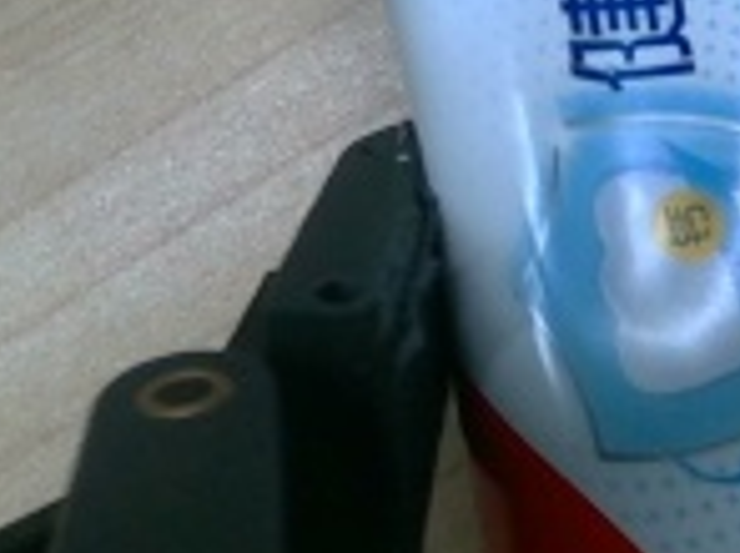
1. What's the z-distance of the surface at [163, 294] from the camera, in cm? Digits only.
11.8
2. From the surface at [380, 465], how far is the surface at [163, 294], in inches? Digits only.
2.0
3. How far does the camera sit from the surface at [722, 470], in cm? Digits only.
7.1
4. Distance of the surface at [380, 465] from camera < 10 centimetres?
yes
